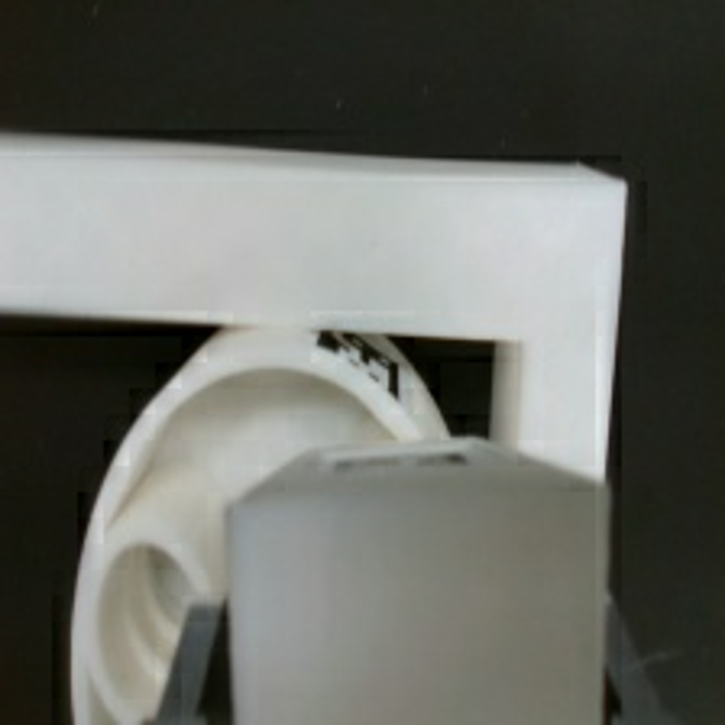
The nearer to the camera, of point (509, 354) and point (678, 681), is point (509, 354).
The depth of point (276, 309) is 0.11 m.
Point (697, 76) has a depth from the camera of 0.13 m.
The camera sees point (642, 179) at a depth of 0.13 m.
Point (367, 33) has a depth from the camera of 0.13 m.
The distance from the camera to point (464, 390) is 0.14 m.
